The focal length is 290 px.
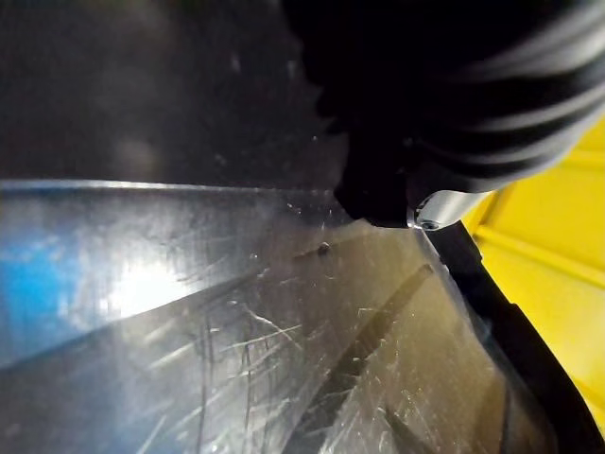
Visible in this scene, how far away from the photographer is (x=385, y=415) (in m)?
0.080

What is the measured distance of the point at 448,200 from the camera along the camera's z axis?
8.5 cm

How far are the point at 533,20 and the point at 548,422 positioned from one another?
0.182m

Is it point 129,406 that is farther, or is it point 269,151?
point 269,151

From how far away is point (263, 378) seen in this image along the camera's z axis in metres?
0.059

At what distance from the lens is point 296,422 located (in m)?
0.060

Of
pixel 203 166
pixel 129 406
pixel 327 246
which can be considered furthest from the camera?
pixel 327 246

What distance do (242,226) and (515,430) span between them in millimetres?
138

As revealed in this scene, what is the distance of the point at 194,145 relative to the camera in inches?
2.38

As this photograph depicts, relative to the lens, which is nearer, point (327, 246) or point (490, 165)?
point (490, 165)

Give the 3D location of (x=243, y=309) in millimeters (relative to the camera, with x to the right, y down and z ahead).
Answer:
(-14, 16, 62)

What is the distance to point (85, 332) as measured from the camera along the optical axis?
0.042 m

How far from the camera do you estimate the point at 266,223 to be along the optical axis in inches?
3.02

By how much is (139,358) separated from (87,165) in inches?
1.34

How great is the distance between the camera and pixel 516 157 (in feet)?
0.208

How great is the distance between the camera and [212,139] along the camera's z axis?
62mm

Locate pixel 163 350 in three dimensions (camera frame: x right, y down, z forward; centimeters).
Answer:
(-2.4, 1.9, 4.8)

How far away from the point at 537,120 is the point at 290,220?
0.060 meters

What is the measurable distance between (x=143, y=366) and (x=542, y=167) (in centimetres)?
9.2

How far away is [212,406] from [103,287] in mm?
27

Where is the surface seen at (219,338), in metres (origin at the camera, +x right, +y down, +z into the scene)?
(-0.017, 0.020, 0.056)

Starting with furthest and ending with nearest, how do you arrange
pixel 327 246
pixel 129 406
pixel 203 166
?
pixel 327 246 > pixel 203 166 > pixel 129 406

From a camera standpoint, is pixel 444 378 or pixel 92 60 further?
pixel 444 378
